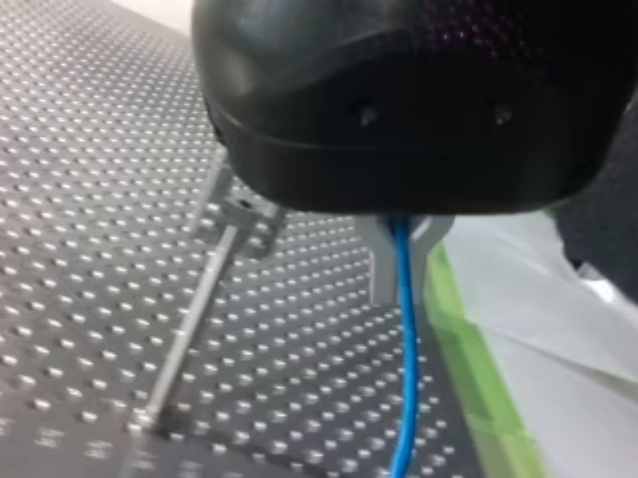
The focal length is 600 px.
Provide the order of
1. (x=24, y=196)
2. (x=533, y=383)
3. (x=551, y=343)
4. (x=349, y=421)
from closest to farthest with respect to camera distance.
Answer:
1. (x=349, y=421)
2. (x=24, y=196)
3. (x=533, y=383)
4. (x=551, y=343)

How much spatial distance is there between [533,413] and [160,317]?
0.889 ft

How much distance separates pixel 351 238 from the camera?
1.768 ft

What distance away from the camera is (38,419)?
0.262 m

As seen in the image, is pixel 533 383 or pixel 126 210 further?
pixel 533 383

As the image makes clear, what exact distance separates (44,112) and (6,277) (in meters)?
0.204

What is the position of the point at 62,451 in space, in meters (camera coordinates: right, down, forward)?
(-0.105, 0.088, 0.254)

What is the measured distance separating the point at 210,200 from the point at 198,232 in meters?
0.015

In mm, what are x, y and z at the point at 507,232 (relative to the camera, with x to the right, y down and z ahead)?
(245, -9, 777)

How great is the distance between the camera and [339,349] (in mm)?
391

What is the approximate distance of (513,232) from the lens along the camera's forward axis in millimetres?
791

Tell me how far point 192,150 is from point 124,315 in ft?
0.784

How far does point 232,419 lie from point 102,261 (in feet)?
0.420

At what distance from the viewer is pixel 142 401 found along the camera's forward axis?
0.292 m

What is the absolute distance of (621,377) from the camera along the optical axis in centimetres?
55.3

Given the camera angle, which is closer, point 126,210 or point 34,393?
point 34,393

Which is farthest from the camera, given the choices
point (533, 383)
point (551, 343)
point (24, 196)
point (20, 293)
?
point (551, 343)

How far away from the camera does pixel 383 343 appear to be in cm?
41.8

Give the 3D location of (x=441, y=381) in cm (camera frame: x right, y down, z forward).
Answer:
(8.5, 9.9, 41.2)

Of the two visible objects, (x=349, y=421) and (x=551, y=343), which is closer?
(x=349, y=421)

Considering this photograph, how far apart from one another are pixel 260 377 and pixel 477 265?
0.351 meters

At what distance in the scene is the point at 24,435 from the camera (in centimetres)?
25.3

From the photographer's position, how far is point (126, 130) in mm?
519
